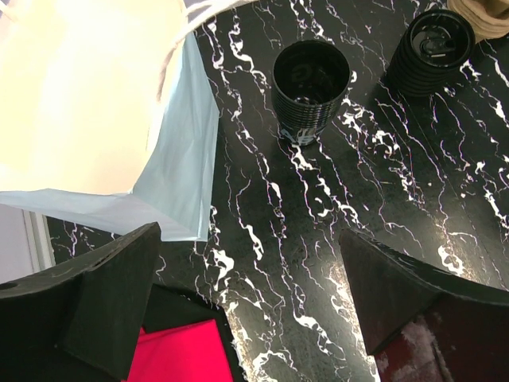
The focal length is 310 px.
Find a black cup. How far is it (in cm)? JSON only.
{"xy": [312, 76], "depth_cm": 40.6}
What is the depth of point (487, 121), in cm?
47.6
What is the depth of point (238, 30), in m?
0.538
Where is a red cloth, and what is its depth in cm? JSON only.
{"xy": [186, 353], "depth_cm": 37.4}
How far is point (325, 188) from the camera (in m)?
0.463
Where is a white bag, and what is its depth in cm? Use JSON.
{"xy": [96, 72], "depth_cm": 34.7}
